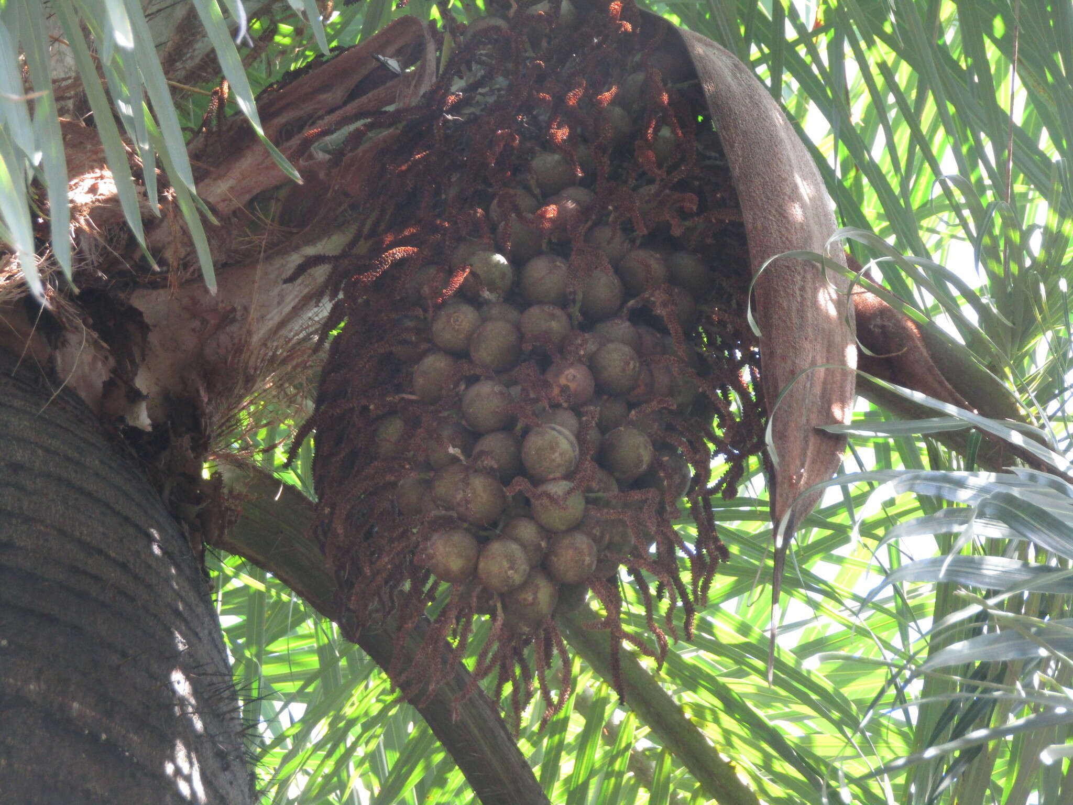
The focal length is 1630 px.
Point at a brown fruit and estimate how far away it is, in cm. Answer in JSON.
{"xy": [449, 555], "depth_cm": 107.1}
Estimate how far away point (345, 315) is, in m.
1.219
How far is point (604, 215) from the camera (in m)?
1.172
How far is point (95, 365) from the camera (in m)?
1.225
